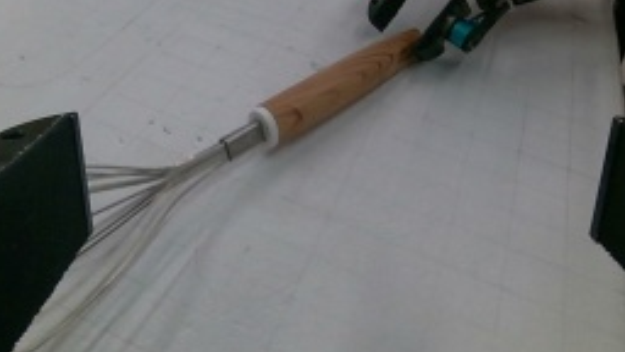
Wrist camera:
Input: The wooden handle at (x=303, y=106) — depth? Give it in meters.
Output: 0.247 m
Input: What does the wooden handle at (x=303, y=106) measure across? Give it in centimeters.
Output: 2.2 cm
